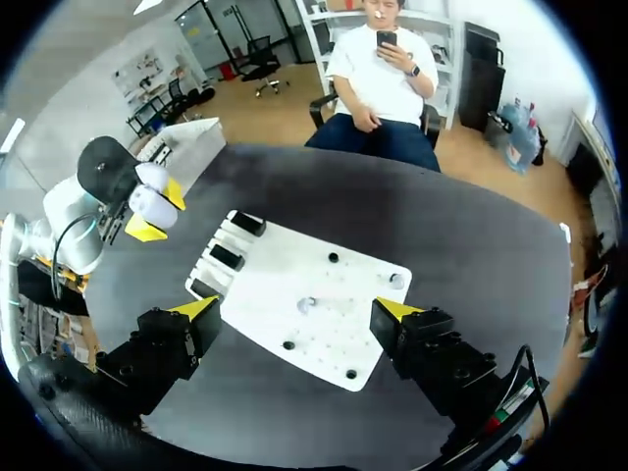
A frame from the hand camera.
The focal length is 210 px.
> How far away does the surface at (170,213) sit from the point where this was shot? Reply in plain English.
The camera sees the surface at (170,213) at a depth of 139 millimeters.
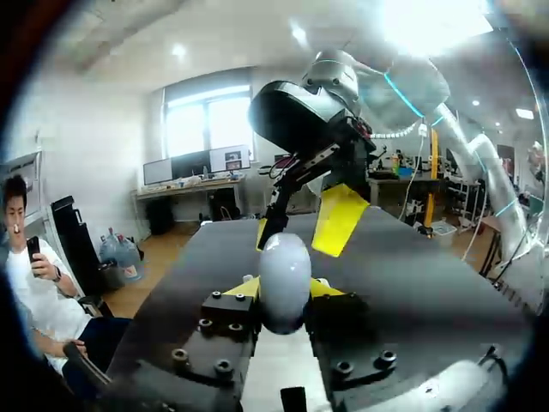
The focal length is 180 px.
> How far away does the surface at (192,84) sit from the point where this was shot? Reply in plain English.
The camera sees the surface at (192,84) at a depth of 2196 millimeters.
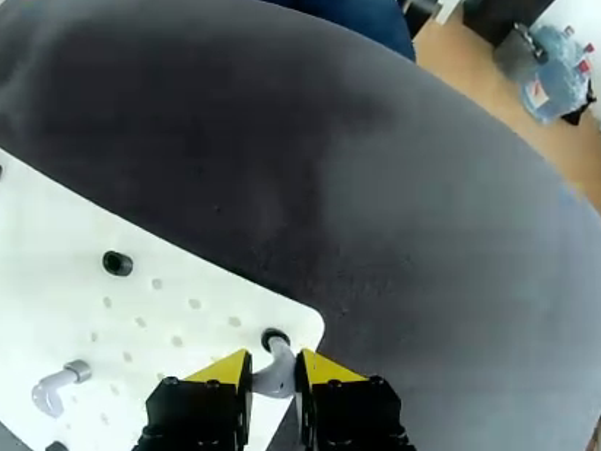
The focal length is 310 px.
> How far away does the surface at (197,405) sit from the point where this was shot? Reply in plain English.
The camera sees the surface at (197,405) at a depth of 71 millimeters.
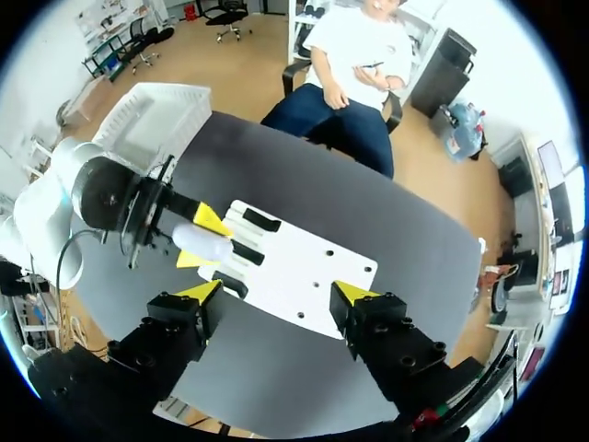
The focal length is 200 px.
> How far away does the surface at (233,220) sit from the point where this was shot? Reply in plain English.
The camera sees the surface at (233,220) at a depth of 347 millimeters.
